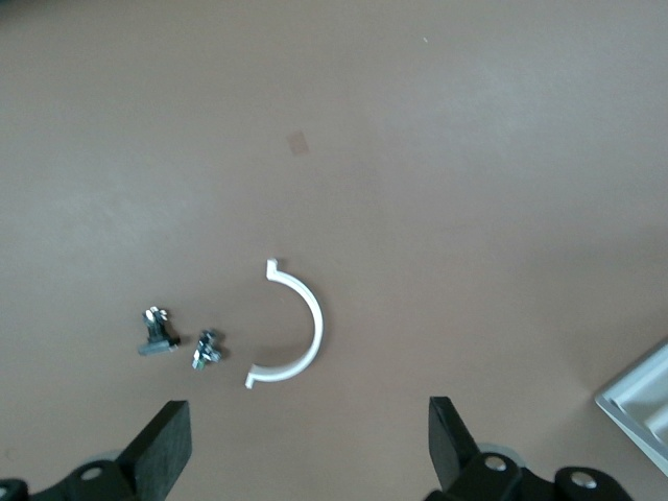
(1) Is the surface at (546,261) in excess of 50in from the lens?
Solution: No.
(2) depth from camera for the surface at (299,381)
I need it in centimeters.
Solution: 61.3
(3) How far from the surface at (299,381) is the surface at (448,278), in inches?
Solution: 10.7
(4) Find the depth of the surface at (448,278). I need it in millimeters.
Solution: 574
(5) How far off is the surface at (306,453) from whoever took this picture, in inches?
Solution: 24.9
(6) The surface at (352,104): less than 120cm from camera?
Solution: Yes.
